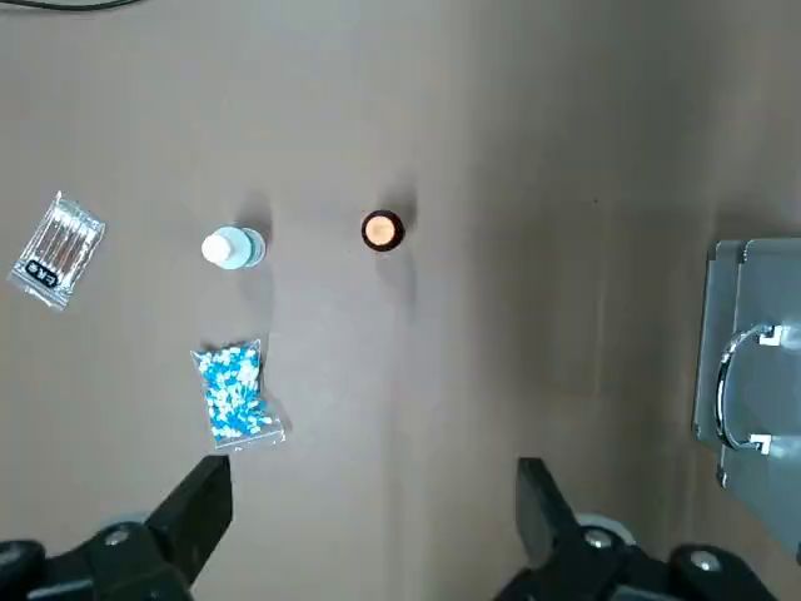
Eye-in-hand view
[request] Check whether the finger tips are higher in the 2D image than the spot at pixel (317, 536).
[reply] Yes.
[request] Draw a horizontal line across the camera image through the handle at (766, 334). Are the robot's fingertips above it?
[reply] No.
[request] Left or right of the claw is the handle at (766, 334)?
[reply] Right!
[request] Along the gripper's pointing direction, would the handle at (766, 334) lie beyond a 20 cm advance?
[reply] Yes.
